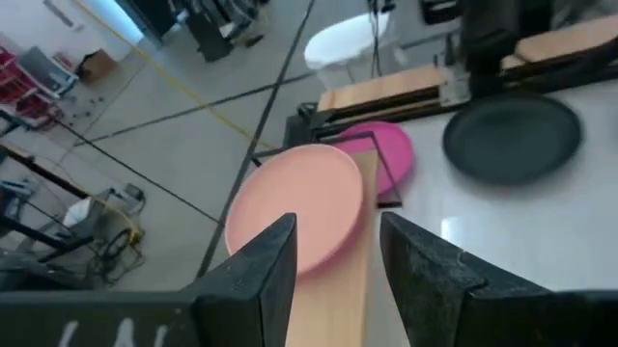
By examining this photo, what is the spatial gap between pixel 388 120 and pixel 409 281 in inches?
23.68

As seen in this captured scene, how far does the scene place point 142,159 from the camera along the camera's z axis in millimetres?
2835

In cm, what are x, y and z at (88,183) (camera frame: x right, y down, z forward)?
(-214.0, 7.0, 296.9)

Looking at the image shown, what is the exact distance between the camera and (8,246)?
2.459 metres

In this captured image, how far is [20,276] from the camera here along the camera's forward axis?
73.62 inches

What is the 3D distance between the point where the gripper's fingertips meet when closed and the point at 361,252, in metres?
0.247

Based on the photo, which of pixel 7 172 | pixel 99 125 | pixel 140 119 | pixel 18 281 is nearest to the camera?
pixel 18 281

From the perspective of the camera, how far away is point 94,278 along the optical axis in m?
2.090

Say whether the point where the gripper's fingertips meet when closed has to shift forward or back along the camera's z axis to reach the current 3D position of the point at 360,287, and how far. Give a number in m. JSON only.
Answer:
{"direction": "forward", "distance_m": 0.212}

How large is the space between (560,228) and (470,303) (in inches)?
17.84

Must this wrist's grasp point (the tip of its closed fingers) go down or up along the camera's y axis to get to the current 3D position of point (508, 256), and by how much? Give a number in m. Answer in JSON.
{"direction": "down", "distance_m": 0.087}

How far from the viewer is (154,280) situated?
6.001 feet

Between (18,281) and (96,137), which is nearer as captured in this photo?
(18,281)

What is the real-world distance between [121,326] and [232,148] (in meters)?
2.287

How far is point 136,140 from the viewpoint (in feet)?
10.305

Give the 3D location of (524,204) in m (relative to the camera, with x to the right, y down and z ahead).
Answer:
(0.300, 0.040, 0.435)

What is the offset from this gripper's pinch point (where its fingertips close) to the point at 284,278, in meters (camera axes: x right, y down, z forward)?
(-0.017, 0.007, -0.029)

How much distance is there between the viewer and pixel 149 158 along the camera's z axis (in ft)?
9.099

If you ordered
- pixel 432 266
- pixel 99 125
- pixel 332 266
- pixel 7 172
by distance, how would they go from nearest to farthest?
pixel 432 266 < pixel 332 266 < pixel 7 172 < pixel 99 125

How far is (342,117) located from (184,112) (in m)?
2.629

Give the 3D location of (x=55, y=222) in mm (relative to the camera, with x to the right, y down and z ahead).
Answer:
(-2092, 375, 2525)

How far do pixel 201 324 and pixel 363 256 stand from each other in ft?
1.049

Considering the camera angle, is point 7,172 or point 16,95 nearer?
point 7,172

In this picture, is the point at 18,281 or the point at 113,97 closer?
the point at 18,281

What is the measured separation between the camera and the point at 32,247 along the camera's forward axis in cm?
249.8

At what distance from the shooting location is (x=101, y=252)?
2.224 m

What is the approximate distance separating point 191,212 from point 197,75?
6.362ft
